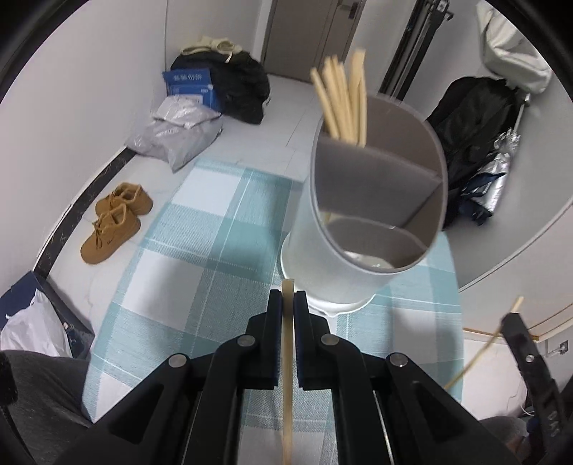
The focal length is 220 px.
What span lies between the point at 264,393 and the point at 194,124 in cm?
105.7

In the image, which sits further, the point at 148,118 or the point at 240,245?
the point at 148,118

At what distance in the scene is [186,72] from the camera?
771mm

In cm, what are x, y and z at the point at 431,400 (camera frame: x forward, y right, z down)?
(4.3, 4.3, 4.6)

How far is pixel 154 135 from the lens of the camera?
0.796m

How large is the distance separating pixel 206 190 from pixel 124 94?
91.4 cm

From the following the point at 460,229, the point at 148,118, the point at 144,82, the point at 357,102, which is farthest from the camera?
the point at 148,118

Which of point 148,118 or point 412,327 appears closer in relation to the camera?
point 412,327

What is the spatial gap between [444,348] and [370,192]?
0.771ft

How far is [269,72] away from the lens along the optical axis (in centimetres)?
187.7

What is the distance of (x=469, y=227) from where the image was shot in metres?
0.387

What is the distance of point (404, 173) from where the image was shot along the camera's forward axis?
145mm

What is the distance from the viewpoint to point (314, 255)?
0.508ft

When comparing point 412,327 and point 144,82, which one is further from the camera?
point 144,82

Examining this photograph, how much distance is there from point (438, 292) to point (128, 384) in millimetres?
393

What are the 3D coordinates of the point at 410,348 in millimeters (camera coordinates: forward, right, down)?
(210, 146, 123)

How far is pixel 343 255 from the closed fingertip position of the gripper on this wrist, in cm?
4.6

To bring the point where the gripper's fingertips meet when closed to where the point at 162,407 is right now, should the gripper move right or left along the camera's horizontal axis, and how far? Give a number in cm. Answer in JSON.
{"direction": "left", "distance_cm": 3.5}

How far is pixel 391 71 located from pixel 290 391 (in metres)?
2.242

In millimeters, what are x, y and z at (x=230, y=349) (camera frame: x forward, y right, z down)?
(72, -20, 38)

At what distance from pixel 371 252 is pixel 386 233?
0.017 meters

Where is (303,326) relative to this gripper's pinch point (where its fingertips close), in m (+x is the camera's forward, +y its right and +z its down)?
(-0.045, 0.007, -0.001)

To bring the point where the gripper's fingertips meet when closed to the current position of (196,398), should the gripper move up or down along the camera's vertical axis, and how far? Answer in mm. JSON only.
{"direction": "down", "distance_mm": 20}

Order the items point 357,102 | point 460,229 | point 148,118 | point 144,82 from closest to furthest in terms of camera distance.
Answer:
point 357,102 < point 460,229 < point 144,82 < point 148,118

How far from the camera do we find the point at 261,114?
3.691 feet

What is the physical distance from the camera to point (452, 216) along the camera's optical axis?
412 millimetres

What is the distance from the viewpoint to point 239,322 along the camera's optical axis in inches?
7.80
